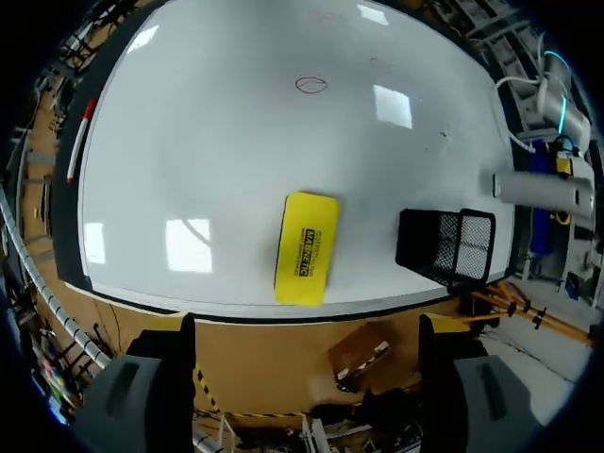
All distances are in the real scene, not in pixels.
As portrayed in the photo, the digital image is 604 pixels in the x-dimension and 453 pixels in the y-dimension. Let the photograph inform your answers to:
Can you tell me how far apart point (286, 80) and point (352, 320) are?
0.308 meters

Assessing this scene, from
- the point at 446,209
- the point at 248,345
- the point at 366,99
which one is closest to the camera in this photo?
the point at 366,99

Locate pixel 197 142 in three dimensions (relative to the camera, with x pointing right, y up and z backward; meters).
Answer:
(-0.118, 0.095, -0.177)

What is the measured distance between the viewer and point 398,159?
0.217 meters

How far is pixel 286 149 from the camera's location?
195 mm

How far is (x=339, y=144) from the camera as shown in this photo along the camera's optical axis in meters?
0.203

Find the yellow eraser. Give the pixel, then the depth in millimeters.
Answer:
(307, 247), 184 millimeters

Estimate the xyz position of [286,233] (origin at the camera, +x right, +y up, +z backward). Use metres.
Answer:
(-0.019, -0.002, -0.180)

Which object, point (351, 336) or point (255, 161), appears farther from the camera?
point (351, 336)

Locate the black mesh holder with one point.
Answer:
[445,247]

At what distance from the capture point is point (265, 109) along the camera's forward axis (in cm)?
18.5

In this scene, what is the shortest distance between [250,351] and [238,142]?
1.219m

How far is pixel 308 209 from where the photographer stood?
7.10 inches

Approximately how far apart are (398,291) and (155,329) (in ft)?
0.866

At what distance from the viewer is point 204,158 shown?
0.181 meters

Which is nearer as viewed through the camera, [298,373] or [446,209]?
[446,209]

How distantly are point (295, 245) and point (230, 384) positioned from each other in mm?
1486

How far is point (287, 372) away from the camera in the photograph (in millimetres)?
1088

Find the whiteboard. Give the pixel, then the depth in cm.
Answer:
[237,132], 18.4 cm

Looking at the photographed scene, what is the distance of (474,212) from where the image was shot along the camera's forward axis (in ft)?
0.444
